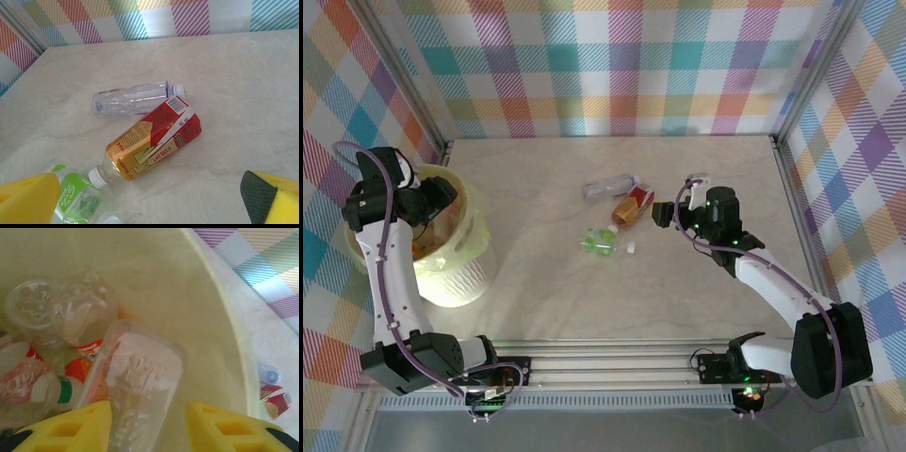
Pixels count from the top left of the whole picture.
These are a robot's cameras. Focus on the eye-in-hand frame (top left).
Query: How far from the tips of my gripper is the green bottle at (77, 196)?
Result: Roughly 0.195 m
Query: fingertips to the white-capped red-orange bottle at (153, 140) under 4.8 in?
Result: No
